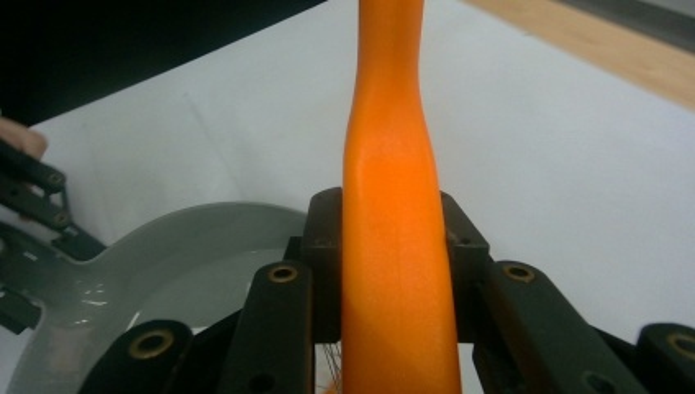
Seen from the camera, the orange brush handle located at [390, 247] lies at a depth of seventy-seven millimetres.
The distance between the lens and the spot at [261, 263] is two hundred twenty-eight millimetres.
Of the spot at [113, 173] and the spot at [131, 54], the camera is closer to the spot at [113, 173].
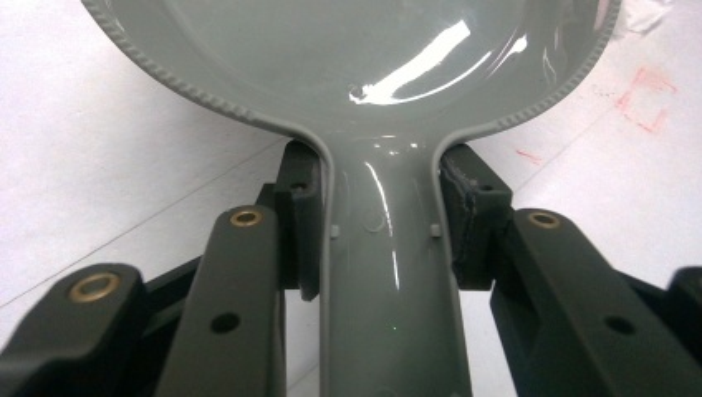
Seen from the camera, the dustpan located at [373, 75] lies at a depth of one hundred twenty-nine millimetres.
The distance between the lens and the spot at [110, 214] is one hundred fifty-three millimetres.
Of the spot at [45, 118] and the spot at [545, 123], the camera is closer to the spot at [45, 118].
